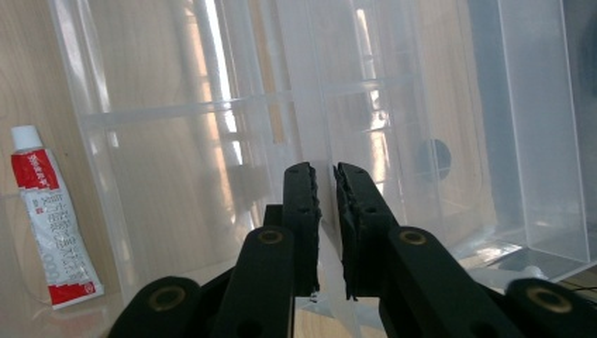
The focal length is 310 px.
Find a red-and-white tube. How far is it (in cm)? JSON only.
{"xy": [49, 226], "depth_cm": 22.1}
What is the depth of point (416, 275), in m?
0.061
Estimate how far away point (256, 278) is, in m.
0.060
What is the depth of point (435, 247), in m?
0.070
